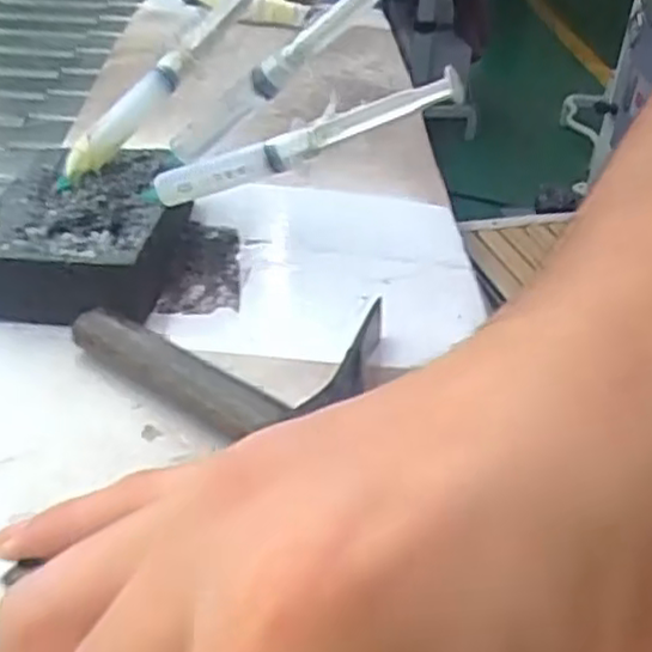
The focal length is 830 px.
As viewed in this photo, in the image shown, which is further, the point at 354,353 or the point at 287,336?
the point at 287,336

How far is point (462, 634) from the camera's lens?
11.9 cm

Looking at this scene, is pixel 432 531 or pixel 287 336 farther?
pixel 287 336

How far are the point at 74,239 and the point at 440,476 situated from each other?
301 millimetres

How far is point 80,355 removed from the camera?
0.36m

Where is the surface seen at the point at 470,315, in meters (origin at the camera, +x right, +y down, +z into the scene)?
(0.073, -0.005, 0.418)

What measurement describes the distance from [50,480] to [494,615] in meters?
0.23

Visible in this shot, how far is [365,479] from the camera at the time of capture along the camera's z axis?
13.4 cm

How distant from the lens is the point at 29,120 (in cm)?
73.5

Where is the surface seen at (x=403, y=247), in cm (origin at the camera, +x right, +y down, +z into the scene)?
(4.4, -4.5, 47.3)

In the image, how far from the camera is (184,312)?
404 millimetres

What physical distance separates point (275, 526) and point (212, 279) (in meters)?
0.31

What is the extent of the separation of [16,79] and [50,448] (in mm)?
608

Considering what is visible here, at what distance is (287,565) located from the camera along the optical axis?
4.71 inches

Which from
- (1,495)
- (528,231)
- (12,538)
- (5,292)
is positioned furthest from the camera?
(528,231)

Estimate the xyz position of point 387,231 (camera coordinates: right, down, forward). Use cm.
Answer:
(3.6, -5.5, 48.5)

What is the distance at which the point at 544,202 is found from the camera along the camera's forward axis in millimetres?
2029

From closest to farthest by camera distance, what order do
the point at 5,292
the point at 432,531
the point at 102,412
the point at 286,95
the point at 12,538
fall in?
the point at 432,531, the point at 12,538, the point at 102,412, the point at 5,292, the point at 286,95

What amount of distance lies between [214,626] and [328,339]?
27.4 cm

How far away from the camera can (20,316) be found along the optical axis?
383 millimetres

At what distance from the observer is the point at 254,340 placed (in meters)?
0.39

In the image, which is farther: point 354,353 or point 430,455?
point 354,353
